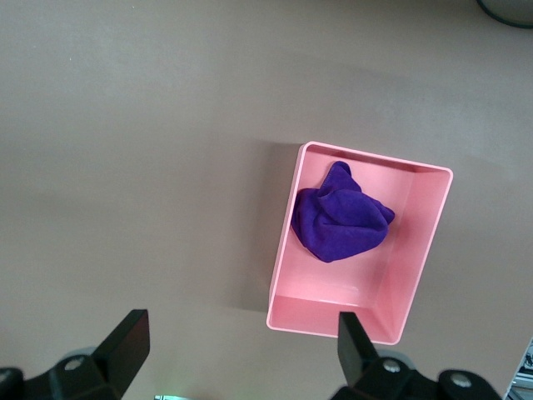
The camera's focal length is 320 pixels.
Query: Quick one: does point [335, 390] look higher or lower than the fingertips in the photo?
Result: lower
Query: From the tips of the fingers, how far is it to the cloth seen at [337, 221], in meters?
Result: ~0.428 meters
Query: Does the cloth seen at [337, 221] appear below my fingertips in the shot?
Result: no
